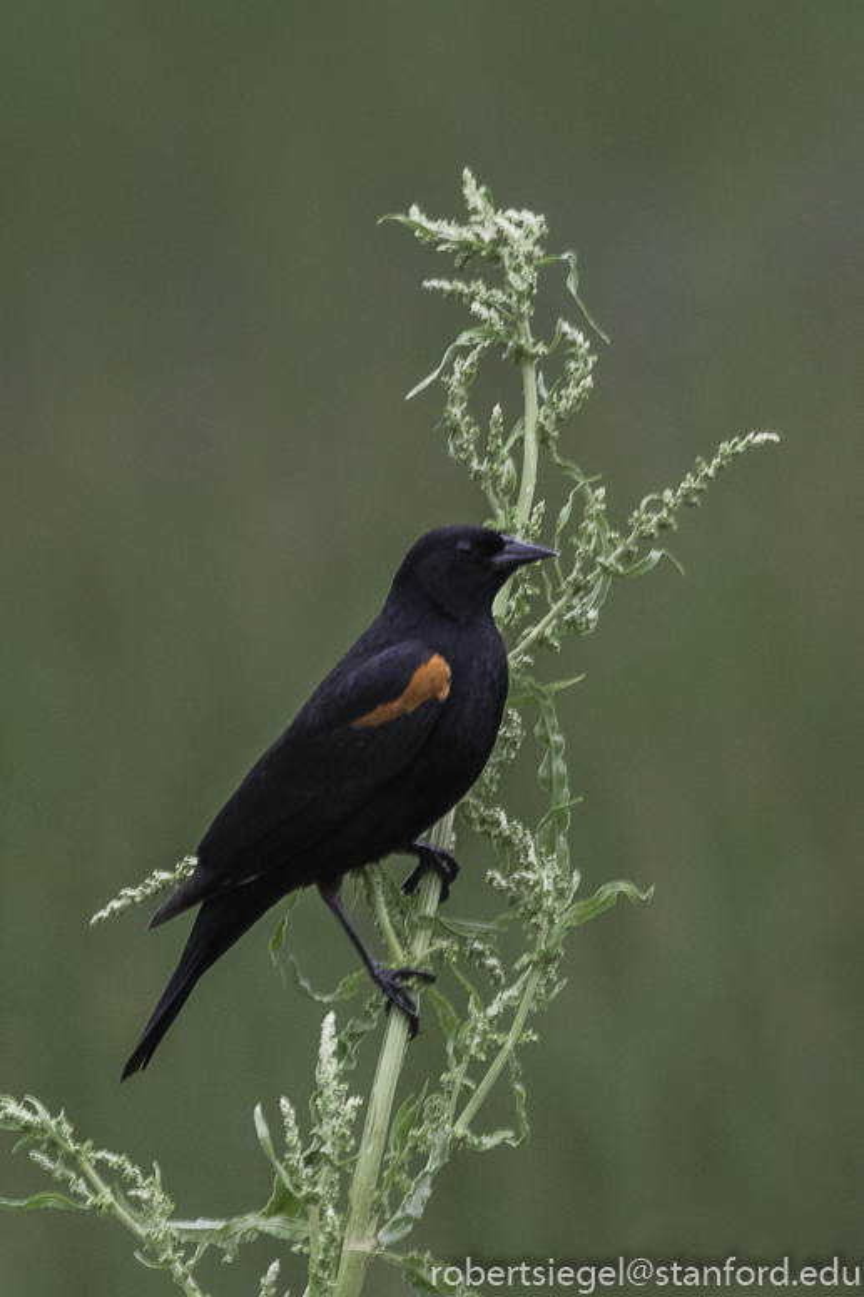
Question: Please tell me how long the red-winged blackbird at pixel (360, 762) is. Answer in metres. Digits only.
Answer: 0.216

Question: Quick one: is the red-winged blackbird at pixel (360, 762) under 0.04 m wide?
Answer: no

